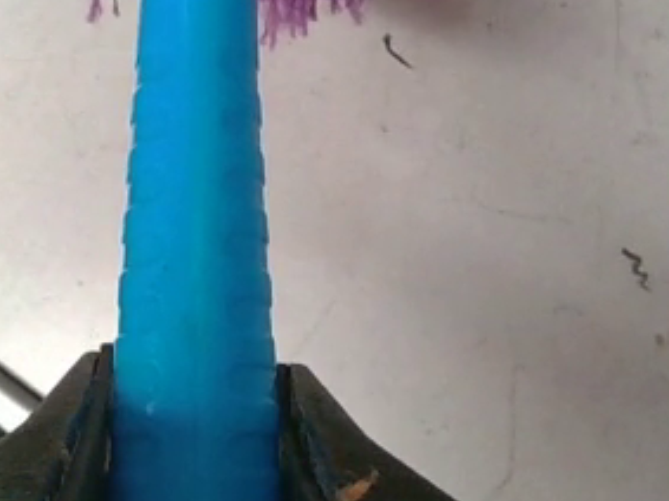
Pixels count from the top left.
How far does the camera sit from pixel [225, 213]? 123 millimeters
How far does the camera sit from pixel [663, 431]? 228 millimeters
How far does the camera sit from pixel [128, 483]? 107 millimeters
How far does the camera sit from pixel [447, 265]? 245 millimeters
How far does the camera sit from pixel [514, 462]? 234 millimeters
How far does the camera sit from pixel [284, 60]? 265 millimeters
